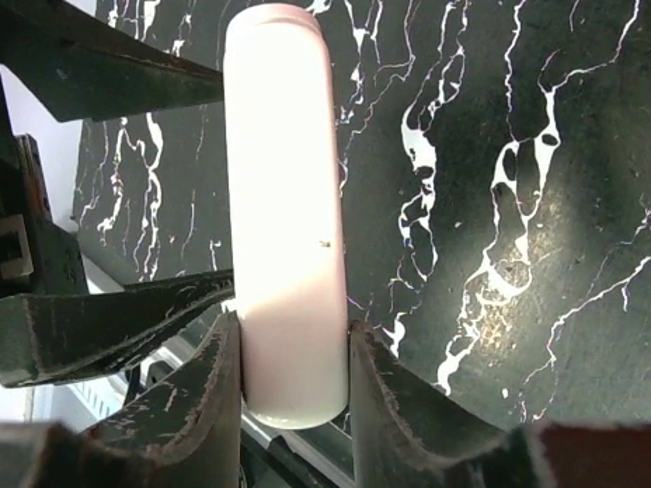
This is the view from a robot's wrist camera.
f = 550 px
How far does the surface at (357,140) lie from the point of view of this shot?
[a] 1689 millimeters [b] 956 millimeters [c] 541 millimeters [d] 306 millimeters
[d]

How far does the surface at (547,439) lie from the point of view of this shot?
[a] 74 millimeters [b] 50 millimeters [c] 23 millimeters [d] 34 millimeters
[d]

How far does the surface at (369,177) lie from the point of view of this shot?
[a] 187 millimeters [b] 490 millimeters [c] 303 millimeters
[c]

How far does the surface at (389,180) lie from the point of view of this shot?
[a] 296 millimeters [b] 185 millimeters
[a]

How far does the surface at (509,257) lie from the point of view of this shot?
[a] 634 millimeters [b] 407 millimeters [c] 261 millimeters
[c]

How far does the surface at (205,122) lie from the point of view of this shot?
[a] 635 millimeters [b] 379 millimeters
[b]

